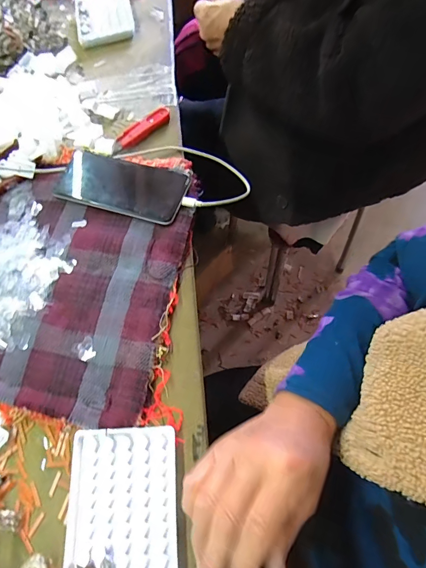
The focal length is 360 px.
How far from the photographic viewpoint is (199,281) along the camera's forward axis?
1.16 m

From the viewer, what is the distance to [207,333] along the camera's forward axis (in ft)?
3.83

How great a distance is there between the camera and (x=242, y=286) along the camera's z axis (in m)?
1.26

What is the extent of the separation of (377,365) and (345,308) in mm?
92

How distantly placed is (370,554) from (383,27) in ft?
1.73

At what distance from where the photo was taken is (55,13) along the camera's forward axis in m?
0.71

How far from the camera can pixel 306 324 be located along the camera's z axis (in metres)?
1.18

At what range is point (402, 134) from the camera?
56.4cm

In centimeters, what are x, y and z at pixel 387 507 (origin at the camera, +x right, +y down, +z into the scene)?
(12.0, 15.6, 24.2)

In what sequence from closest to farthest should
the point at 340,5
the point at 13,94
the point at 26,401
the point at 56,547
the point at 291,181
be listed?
1. the point at 56,547
2. the point at 26,401
3. the point at 340,5
4. the point at 13,94
5. the point at 291,181

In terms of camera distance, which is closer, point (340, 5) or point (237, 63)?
point (340, 5)

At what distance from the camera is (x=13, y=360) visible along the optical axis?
0.35 metres

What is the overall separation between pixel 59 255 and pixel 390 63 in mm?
441

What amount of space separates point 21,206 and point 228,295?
87.3 cm

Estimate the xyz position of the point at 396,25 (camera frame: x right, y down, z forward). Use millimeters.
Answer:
(196, -276, 448)

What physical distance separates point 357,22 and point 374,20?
19 millimetres

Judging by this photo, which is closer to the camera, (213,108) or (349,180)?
(349,180)

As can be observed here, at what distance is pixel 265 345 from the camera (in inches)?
45.07

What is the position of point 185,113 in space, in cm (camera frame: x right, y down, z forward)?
(-5.8, -31.5, 72.6)

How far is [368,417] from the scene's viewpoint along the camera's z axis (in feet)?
0.85

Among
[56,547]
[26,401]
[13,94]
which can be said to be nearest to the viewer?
[56,547]

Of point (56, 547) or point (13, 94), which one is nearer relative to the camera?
point (56, 547)

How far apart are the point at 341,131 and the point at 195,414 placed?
0.44 meters
